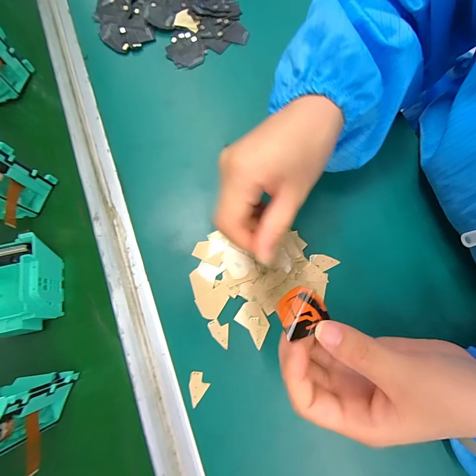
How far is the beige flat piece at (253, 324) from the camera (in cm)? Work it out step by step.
Opposite edges: (247, 301), (259, 350)
Physical size ~ 4.4 cm
Apparent size = sqrt((259 - 247)**2 + (350 - 301)**2) = 50 px
Focal length ~ 280 px
Depth = focal length * physical size / apparent size = 280 * 4.4 / 50 = 24.6 cm
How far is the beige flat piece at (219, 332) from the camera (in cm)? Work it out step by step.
Opposite edges: (225, 323), (225, 349)
Physical size ~ 2.3 cm
Apparent size = 349 - 323 = 26 px
Depth = focal length * physical size / apparent size = 280 * 2.3 / 26 = 24.8 cm
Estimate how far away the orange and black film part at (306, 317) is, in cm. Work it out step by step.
Opposite edges: (292, 289), (310, 335)
Physical size ~ 2.9 cm
Apparent size = sqrt((310 - 292)**2 + (335 - 289)**2) = 49 px
Depth = focal length * physical size / apparent size = 280 * 2.9 / 49 = 16.6 cm
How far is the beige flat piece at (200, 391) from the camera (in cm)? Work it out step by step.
Opposite edges: (201, 371), (194, 408)
Physical size ~ 3.2 cm
Apparent size = sqrt((201 - 194)**2 + (408 - 371)**2) = 38 px
Depth = focal length * physical size / apparent size = 280 * 3.2 / 38 = 23.6 cm
